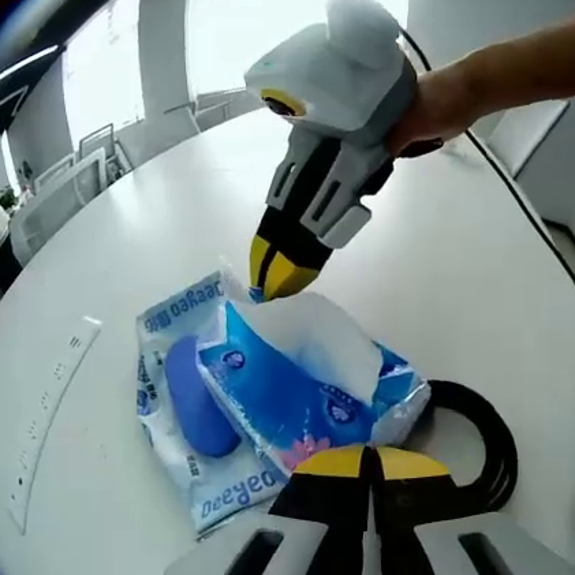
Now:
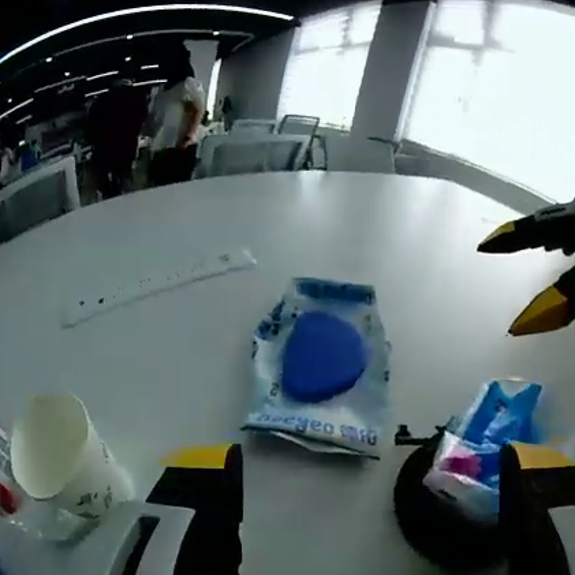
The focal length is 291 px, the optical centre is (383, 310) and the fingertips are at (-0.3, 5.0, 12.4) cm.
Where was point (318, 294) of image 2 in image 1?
[170, 319]
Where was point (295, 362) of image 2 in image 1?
[190, 418]
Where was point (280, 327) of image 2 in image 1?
[155, 386]
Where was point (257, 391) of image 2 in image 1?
[179, 480]
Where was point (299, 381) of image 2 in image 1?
[208, 438]
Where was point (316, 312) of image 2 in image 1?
[177, 342]
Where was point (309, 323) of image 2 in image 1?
[176, 360]
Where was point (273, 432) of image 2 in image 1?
[224, 521]
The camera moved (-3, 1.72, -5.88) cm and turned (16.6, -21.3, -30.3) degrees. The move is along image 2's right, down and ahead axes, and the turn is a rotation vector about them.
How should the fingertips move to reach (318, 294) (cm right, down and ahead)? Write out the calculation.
Match in image 1: (170, 319)
Lens distortion: too large to triangulate
Depth by eye ~ 33.4 cm
Right of the camera ~ -7.6 cm
Down from the camera ~ -1.9 cm
From the fingertips = (right, down, depth) - fingertips = (-7.6, -1.9, 33.4) - (-0.3, 5.0, 12.4) = (-7.3, -6.9, 21.0) cm
Between the fingers? no
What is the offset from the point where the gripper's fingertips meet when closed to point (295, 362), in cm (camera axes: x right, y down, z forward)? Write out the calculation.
Match in image 1: (190, 418)
Lens distortion: too large to triangulate
Depth by eye ~ 25.4 cm
Right of the camera ~ -8.0 cm
Down from the camera ~ 4.7 cm
From the fingertips = (right, down, depth) - fingertips = (-8.0, 4.7, 25.4) - (-0.3, 5.0, 12.4) = (-7.7, -0.3, 13.0) cm
Between the fingers? no
